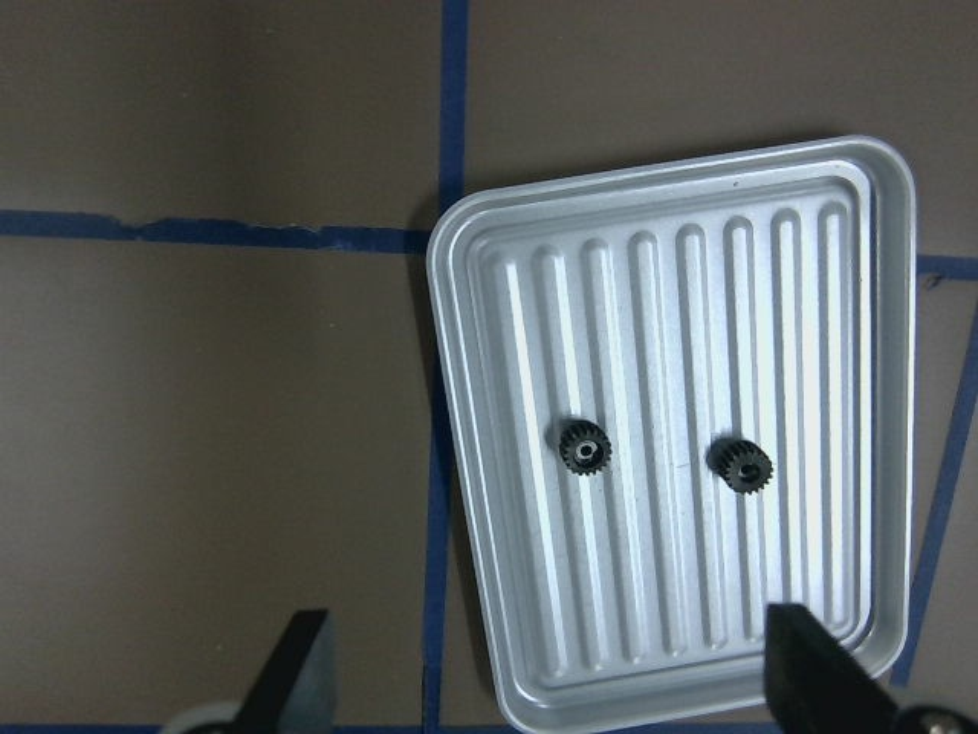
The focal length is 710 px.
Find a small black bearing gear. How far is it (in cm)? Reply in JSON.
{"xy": [586, 447], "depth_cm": 31.0}
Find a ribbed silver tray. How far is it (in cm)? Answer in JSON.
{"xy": [688, 305], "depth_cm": 30.0}
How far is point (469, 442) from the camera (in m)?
0.31
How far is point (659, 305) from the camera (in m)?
0.30
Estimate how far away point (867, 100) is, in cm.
28.4
